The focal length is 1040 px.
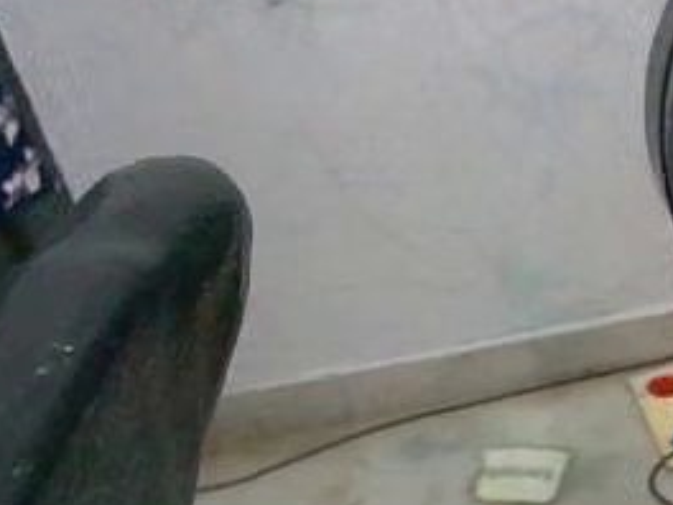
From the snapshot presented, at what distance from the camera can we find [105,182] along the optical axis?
0.303 ft

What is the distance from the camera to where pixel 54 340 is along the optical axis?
7.0cm

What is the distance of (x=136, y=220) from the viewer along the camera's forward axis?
0.278 feet

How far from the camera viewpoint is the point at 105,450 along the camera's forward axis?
0.233 ft

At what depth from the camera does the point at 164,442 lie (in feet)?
0.270

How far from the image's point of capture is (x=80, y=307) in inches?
2.88

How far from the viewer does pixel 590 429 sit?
1.296 m

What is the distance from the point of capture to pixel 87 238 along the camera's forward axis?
0.266 feet

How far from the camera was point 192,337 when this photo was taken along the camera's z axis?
0.282ft
